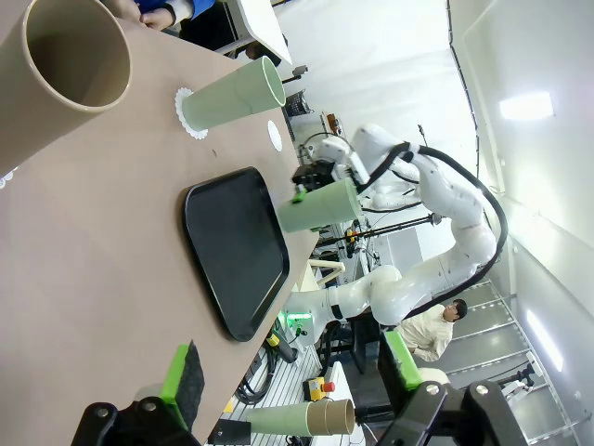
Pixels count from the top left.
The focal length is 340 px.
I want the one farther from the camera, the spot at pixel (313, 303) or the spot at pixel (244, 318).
The spot at pixel (313, 303) is deeper.
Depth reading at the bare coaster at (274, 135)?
It's roughly 0.96 m from the lens.
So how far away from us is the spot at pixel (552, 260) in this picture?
It's roughly 2.57 m from the lens.
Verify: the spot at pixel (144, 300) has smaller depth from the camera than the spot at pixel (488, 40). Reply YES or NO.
YES.
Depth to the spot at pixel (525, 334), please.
The camera is 3.17 m from the spot at pixel (525, 334).
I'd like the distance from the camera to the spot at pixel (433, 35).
The spot at pixel (433, 35) sits about 2.54 m away.
